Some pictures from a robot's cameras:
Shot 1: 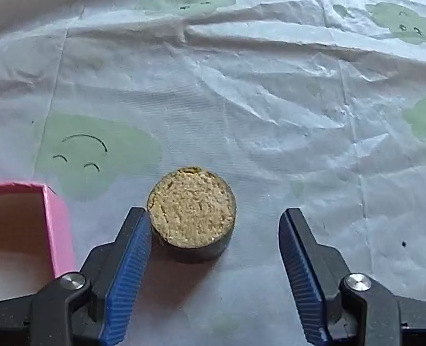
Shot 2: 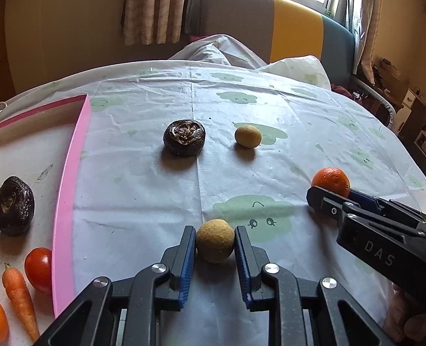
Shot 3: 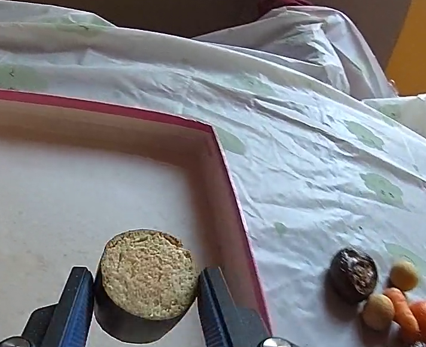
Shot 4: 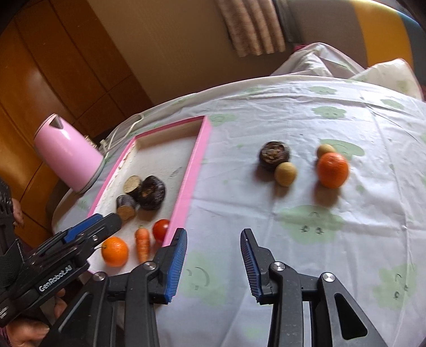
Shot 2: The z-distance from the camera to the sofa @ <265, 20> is 30.6 inches.
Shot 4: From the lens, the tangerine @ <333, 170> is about 5.8 inches away.
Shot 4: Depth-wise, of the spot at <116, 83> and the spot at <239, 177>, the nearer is the spot at <239, 177>.
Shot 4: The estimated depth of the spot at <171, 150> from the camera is 12.7 inches.
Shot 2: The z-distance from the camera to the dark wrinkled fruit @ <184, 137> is 6.8 inches.
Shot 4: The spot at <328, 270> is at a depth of 4.4 inches.
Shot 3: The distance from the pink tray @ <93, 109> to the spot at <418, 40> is 45.7 inches.
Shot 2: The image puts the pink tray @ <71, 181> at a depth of 5.0 inches.
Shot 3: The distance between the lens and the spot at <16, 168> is 8.6 inches.
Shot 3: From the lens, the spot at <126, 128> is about 10.5 inches away.
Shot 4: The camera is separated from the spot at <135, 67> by 53.7 inches.
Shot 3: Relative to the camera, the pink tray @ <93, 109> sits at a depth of 10.0 inches.
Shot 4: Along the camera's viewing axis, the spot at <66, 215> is 14.8 inches out.
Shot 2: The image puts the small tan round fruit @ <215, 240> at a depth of 4.2 inches.
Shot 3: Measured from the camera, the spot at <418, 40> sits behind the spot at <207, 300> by 36.2 inches.
